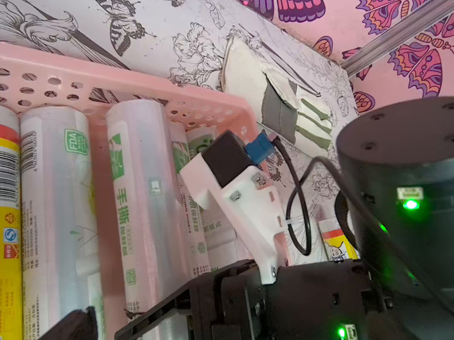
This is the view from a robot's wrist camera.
### Measuring x from the photo's centre, increasing to the left, is the white roll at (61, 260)'s horizontal error negative or positive?
Positive.

### Which edge of the white roll, right or left as the camera sees it, should a person grab to hold it at the end nearest the gripper?
Right.

